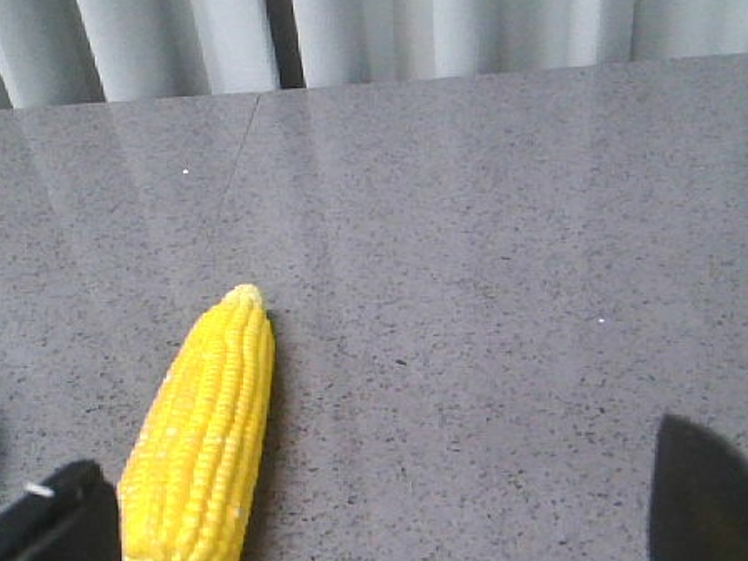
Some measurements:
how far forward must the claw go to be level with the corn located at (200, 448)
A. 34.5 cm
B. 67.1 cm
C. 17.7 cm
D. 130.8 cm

C

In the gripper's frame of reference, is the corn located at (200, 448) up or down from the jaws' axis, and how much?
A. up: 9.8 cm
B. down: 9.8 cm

B

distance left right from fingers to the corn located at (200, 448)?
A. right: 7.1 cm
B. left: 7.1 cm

B

